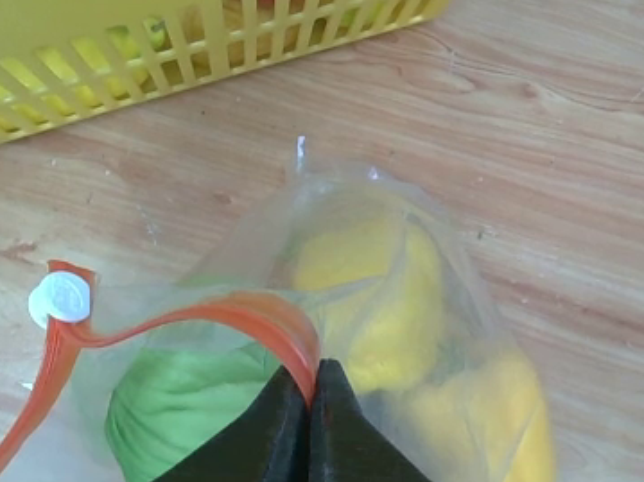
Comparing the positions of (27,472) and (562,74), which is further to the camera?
(562,74)

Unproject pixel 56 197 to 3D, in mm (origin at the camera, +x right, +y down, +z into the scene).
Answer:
(-142, -23, 380)

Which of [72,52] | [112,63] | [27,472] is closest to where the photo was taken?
[72,52]

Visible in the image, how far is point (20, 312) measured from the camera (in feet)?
1.207

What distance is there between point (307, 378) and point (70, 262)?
0.279 meters

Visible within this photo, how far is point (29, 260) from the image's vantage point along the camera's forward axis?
374mm

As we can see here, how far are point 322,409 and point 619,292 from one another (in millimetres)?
318

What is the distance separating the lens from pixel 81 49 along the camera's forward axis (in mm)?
296

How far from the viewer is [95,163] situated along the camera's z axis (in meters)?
0.384

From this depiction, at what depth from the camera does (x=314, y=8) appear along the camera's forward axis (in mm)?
324

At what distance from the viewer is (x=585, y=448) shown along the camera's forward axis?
1.200 feet

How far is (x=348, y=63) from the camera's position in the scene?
40.0 centimetres

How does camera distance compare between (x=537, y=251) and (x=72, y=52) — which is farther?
(x=537, y=251)

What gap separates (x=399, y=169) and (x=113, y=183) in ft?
0.510

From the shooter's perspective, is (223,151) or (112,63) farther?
(223,151)

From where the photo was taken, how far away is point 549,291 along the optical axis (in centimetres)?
38.1

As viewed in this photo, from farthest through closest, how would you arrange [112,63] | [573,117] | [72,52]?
[573,117], [112,63], [72,52]

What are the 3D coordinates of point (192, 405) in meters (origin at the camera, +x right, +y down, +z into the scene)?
(-0.045, 0.058, 0.244)

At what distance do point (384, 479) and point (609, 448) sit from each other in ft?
1.087

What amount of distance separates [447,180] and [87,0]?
0.693 feet

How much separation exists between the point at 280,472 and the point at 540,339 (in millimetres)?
317

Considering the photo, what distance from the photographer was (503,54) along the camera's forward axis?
0.405 meters

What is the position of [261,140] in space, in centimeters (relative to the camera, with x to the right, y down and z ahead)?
(-3.3, -5.5, 39.0)
